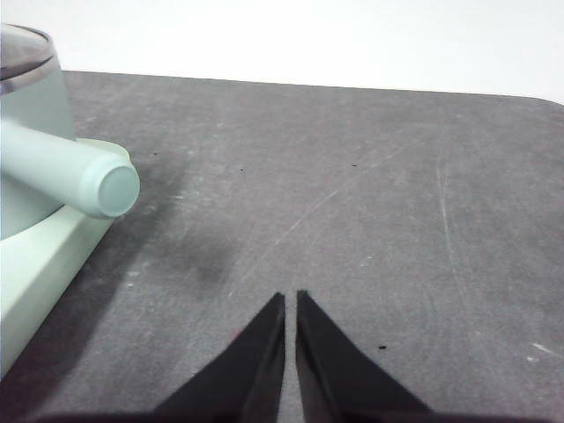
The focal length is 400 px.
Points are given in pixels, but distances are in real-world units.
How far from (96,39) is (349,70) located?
43.2cm

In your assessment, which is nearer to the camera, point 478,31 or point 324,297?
point 324,297

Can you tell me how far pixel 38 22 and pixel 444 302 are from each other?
756 mm

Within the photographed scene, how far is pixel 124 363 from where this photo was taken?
232mm

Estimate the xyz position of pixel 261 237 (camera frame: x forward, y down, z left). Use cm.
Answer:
(33.7, 2.3, 2.4)

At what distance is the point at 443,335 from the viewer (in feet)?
0.855

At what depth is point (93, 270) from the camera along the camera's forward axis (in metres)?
0.294

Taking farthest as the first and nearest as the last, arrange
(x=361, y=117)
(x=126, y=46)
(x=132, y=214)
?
1. (x=126, y=46)
2. (x=361, y=117)
3. (x=132, y=214)

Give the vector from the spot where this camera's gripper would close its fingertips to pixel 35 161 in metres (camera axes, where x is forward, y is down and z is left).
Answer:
(0.066, -0.053, 0.121)

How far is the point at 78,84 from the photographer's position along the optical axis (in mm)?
639

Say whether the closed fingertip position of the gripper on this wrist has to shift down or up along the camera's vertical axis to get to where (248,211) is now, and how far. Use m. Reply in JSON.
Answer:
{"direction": "up", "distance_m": 0.028}

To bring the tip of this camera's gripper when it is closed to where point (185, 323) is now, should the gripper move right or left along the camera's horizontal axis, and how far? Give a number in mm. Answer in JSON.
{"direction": "left", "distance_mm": 68}

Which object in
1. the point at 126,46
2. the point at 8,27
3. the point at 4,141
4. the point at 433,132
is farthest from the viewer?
the point at 126,46

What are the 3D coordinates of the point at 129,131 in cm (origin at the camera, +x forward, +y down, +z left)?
(49.9, -9.8, 20.0)

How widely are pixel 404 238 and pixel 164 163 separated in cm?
26.5

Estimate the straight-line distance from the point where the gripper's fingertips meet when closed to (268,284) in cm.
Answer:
17.1

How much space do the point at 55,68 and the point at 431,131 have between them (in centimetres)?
45.4

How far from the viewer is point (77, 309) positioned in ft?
0.860

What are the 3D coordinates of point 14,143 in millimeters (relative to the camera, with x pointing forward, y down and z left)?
(199, -33, 137)

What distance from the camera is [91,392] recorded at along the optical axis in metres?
0.216

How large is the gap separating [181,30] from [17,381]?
23.43 inches

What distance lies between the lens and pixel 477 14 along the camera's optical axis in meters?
0.619

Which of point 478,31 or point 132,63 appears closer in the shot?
point 478,31

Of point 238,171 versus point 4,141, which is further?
point 238,171

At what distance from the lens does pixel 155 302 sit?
0.891ft

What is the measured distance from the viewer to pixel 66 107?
0.861 ft

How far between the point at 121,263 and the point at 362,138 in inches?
13.27
